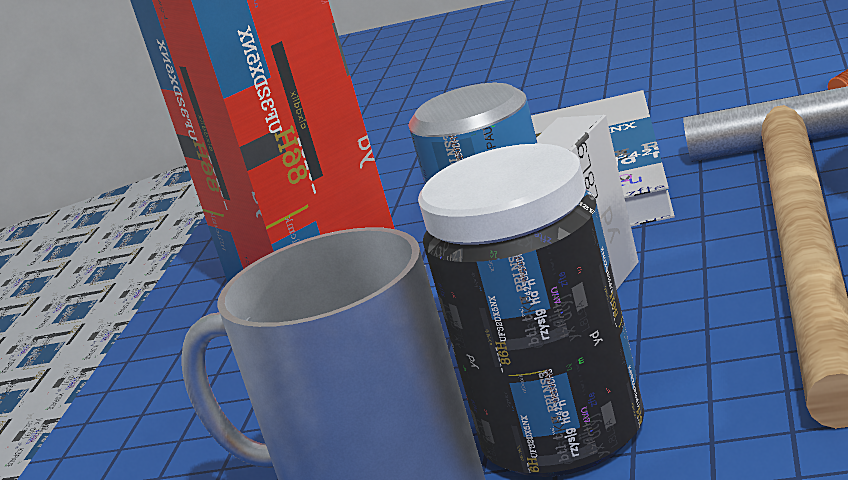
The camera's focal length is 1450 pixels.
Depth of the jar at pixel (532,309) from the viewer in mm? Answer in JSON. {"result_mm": 557}
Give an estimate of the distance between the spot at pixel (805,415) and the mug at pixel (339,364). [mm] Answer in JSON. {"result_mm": 194}
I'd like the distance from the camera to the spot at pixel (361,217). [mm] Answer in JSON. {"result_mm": 827}
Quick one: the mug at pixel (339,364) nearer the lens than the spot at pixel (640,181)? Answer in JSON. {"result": true}
